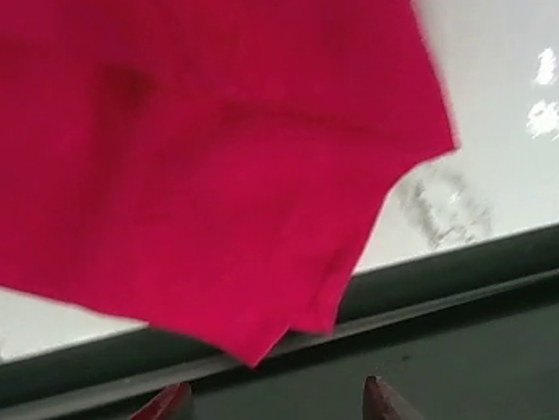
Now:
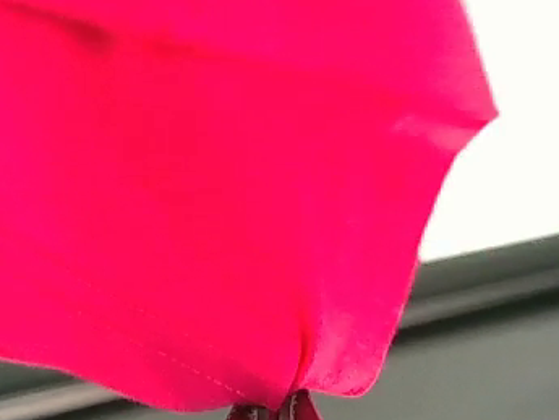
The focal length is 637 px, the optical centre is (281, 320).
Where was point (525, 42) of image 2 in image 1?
[557, 61]
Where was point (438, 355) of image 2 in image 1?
[486, 341]
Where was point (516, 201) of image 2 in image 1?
[552, 198]
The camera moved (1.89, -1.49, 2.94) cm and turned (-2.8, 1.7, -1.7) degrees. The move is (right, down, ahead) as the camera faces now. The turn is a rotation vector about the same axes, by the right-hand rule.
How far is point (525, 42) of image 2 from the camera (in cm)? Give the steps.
In image 1: (557, 61)
Lens distortion: small
Without the rotation = (557, 61) rotated by (2.8, -1.7, 1.7) degrees = (548, 36)
Parallax in x = 548 - 525 = 23 px
Pixels from centre = 548 - 281 = 267 px
Depth = (focal length * move right - pixels from centre * move ahead) / parallax = (637 * 1.89 - 267 * 2.94) / 23 = (1203.93 - 784.98) / 23 = 418.95 / 23 = 18.2 cm
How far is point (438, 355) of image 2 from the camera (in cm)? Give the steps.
In image 1: (486, 341)
Lens distortion: small
Without the rotation = (486, 341) rotated by (2.8, -1.7, 1.7) degrees = (465, 316)
Parallax in y = 316 - 355 = -39 px
Pixels from centre = 316 - 320 = -4 px
Depth = (focal length * move down - pixels from centre * move ahead) / parallax = (637 * (-1.49) - (-4) * 2.94) / (-39) = (-949.13 - (-11.76)) / (-39) = -937.37 / (-39) = 24.0 cm
